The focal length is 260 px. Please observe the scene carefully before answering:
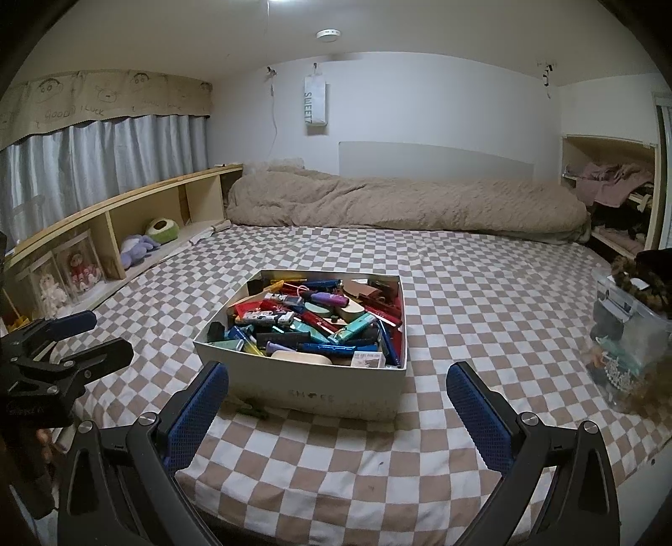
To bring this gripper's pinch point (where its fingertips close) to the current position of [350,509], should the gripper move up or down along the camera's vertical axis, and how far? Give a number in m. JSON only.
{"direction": "down", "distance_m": 0.213}

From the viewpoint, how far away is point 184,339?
1.610 feet

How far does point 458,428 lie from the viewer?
0.30 meters

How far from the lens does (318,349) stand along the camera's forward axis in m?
0.33

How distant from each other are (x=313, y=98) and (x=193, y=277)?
3.507 ft

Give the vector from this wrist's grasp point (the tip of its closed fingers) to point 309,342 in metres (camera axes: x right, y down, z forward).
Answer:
(-0.041, 0.039, 0.226)

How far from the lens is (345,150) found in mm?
1295

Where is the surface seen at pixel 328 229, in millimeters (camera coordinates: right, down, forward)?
(-46, -261, 1137)

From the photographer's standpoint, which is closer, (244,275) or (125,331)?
(125,331)

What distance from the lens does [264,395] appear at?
356 mm

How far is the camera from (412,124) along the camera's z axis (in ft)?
3.79

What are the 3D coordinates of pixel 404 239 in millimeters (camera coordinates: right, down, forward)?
(268, -201, 1024)

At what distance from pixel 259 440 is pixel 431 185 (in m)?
1.21

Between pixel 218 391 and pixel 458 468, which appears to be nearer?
pixel 218 391

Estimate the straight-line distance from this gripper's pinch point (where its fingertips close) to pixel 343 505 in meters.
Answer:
0.23

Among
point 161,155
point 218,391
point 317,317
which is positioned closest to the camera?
point 218,391

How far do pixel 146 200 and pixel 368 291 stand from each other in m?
1.15

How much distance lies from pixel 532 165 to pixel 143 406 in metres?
1.91

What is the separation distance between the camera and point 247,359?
0.32 m

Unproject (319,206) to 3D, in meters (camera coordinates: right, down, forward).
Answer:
(-0.091, -0.385, 1.180)

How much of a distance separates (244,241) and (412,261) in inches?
26.77

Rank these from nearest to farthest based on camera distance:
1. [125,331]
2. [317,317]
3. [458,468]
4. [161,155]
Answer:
[458,468], [317,317], [125,331], [161,155]

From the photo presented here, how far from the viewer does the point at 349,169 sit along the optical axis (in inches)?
52.77

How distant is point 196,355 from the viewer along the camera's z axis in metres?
0.45

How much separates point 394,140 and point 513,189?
0.69m

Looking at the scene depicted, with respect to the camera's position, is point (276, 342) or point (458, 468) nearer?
point (458, 468)

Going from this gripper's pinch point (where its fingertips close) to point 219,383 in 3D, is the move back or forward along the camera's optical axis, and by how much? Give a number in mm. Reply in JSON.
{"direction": "back", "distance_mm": 31}
